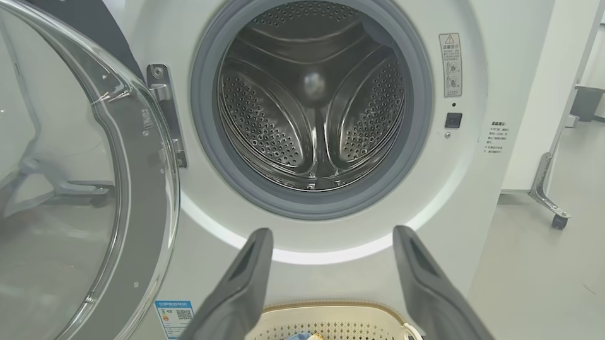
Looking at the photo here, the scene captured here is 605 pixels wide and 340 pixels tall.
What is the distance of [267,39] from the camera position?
412 millimetres

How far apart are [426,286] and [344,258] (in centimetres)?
44.5

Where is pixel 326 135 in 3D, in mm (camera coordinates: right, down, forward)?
(38, -50, 479)

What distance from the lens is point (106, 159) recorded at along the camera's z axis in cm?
30.3

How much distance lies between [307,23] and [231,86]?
129mm

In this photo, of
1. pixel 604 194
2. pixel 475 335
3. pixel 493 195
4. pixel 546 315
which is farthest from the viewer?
pixel 604 194

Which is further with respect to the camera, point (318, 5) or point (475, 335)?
point (318, 5)

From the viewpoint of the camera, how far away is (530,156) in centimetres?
107.7

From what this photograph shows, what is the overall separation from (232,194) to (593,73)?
3.668m

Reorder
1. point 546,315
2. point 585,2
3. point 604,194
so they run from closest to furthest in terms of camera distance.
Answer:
point 546,315 → point 585,2 → point 604,194

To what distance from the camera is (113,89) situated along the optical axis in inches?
11.14

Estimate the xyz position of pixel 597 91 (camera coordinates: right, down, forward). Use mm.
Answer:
(2542, -701, 2476)

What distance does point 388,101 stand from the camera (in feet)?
1.424

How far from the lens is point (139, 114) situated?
0.294 metres

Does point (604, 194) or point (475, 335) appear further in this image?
point (604, 194)

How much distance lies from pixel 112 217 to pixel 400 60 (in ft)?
1.237

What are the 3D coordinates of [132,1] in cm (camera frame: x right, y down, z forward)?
(-19.0, -18.9, 37.7)

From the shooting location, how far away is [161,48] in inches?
16.12

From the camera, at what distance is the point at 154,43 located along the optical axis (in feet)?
1.331

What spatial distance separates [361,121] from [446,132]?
12.3 cm

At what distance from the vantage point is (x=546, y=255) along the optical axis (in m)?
0.854

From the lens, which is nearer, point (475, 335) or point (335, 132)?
point (475, 335)

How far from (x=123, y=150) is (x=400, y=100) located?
0.337 meters
